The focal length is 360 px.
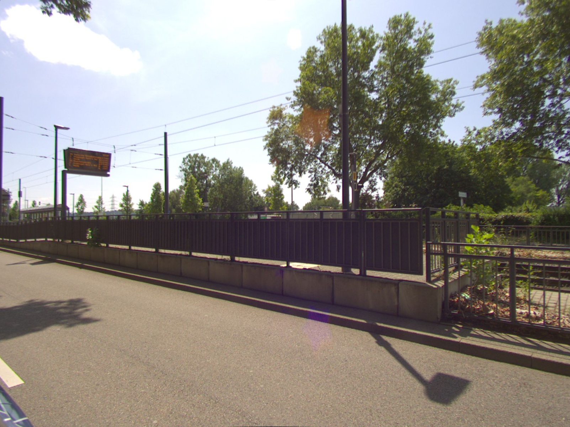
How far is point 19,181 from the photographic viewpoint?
1702 cm

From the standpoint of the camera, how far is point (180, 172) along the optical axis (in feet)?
249

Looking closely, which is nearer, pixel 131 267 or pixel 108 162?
pixel 131 267

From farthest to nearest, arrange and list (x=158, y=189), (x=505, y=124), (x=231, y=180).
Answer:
(x=231, y=180), (x=158, y=189), (x=505, y=124)

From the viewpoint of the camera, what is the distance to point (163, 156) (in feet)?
100

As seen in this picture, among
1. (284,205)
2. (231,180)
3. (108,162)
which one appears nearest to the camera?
(108,162)

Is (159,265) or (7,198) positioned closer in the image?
(159,265)

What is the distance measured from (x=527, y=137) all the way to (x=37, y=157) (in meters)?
31.1

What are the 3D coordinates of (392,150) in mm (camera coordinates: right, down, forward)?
(8992, -5151, 30209)

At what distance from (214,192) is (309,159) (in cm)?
4519

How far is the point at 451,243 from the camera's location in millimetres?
4376

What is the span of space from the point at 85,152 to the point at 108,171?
3.76ft

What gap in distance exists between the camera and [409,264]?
4.82 m

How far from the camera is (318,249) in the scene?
224 inches

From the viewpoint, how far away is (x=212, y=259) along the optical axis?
289 inches

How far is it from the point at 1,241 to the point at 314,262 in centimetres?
1989

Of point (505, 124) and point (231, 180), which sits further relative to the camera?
point (231, 180)

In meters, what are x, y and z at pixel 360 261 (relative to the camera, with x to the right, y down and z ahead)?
(1.11, 0.68, 5.26)

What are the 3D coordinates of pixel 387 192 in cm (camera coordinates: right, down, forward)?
(1758, -348, 6150)

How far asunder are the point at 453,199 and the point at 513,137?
3232 centimetres

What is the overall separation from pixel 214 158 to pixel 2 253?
213ft

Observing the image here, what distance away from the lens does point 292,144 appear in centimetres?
3935

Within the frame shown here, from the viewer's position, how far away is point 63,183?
13.4 meters
